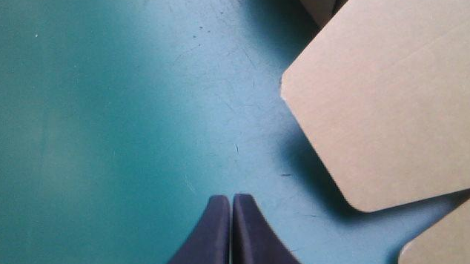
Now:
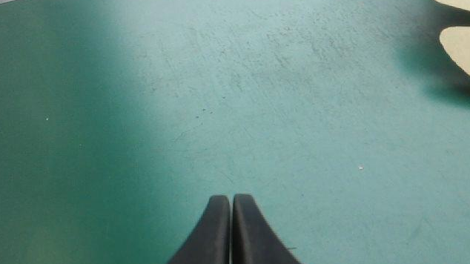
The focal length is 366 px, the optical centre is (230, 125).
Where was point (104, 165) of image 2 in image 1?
[104, 90]
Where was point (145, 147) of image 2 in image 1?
[143, 71]
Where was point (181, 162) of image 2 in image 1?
[181, 87]
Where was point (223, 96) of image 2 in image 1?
[221, 11]
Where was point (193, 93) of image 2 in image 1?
[188, 7]
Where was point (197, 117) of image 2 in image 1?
[194, 36]
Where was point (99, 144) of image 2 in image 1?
[95, 66]
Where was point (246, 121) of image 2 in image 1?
[246, 43]
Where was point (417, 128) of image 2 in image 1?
hidden
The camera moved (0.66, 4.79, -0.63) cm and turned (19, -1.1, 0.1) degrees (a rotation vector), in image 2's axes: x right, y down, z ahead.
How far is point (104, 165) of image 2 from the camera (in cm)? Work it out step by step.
In image 1: (104, 90)
Lens distortion: small
Corrected for the turn = (104, 90) rotated by (-19, 1.1, -0.1) degrees = (109, 213)
Parallax in y = 213 − 165 = 48 px
Pixels from centre = 213 − 125 = 88 px
Depth = (focal length × move down − pixels from centre × move ahead) / parallax = (366 × 4.79 − 88 × (-0.63)) / 48 = (1753.14 − (-55.44)) / 48 = 1808.58 / 48 = 37.7 cm
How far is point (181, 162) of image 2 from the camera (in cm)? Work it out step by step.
In image 1: (181, 87)
Lens distortion: small
Corrected for the turn = (181, 87) rotated by (-19, 1.1, -0.1) degrees = (187, 210)
Parallax in y = 210 − 162 = 48 px
Pixels from centre = 210 − 125 = 85 px
Depth = (focal length × move down − pixels from centre × move ahead) / parallax = (366 × 4.79 − 85 × (-0.63)) / 48 = (1753.14 − (-53.55)) / 48 = 1806.69 / 48 = 37.6 cm
